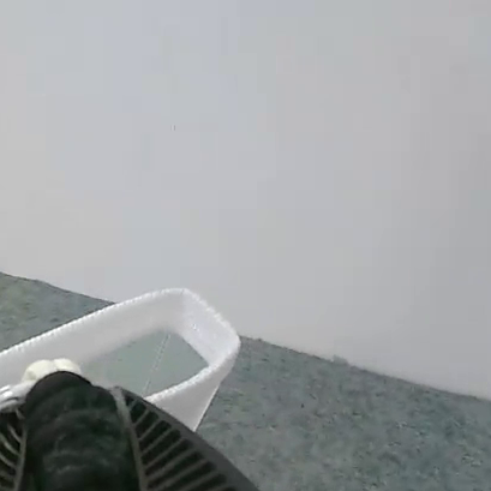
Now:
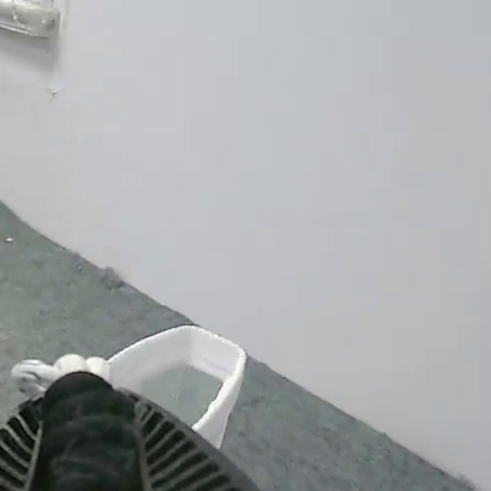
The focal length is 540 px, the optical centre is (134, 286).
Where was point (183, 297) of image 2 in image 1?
[38, 262]
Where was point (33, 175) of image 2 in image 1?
out of view
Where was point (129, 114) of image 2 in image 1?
out of view
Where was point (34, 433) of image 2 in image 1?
on the gripper
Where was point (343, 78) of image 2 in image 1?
out of view
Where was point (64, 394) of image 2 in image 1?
on the gripper
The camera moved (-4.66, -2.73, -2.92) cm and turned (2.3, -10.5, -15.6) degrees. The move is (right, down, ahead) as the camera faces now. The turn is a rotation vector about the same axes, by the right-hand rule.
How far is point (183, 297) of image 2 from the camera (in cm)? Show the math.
Match in image 1: (38, 262)
Lens distortion: small
With the camera's turn undone = (38, 262) rotated by (-2.3, 10.5, 15.6) degrees = (144, 272)
Disparity in x = 144 - 183 = -39 px
Pixels from centre = 144 - 134 = 10 px
Depth = (focal length · move right - pixels from centre · move ahead) / disparity = (540 · (-4.66) - 10 · (-2.92)) / (-39) = (-2516.4 - (-29.2)) / (-39) = -2487.2 / (-39) = 63.8 cm
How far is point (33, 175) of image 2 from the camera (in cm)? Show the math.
Match in image 1: out of view, so can't triangulate
Depth ≈ 73.9 cm
